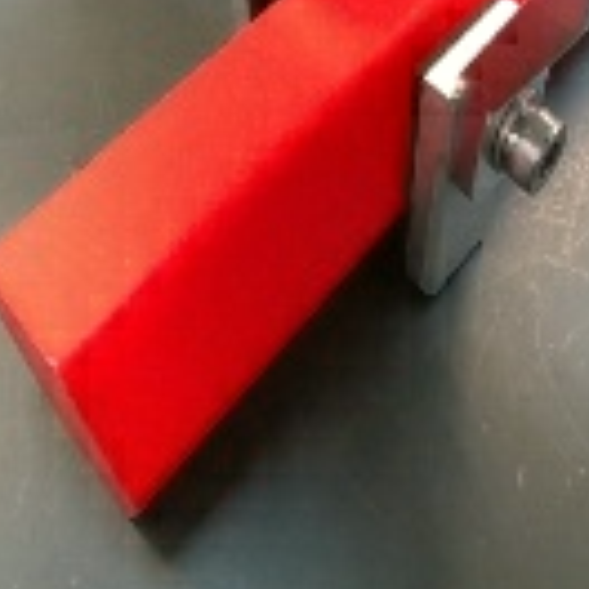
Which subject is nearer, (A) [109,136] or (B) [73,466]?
(B) [73,466]

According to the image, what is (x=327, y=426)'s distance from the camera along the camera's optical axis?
126 millimetres

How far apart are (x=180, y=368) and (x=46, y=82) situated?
88 mm

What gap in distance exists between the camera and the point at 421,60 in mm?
125

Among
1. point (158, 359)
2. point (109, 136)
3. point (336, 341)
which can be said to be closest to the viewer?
point (158, 359)

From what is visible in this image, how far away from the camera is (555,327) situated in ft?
0.432

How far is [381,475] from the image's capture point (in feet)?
0.398

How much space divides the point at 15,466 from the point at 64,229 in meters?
0.038

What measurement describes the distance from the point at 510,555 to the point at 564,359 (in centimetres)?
3.2

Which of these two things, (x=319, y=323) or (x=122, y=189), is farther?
(x=319, y=323)

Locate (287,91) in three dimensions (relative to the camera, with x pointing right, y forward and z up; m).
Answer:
(-0.001, 0.120, 0.026)

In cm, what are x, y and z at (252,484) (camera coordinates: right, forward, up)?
(-0.7, 12.3, -2.5)

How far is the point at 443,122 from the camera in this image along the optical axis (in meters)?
0.116

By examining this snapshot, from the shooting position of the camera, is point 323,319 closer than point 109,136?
Yes

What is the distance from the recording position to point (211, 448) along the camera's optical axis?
12.6 centimetres

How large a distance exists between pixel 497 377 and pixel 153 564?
6.6cm

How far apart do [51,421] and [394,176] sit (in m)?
0.074

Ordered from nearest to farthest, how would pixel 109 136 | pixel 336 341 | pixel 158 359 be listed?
pixel 158 359 → pixel 336 341 → pixel 109 136

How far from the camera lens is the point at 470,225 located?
13.6 centimetres

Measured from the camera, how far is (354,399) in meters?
0.128

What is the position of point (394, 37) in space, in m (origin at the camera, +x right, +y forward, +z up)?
(0.018, 0.126, 0.035)

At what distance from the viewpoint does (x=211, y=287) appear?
11.2cm

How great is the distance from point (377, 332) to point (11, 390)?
7.0 cm
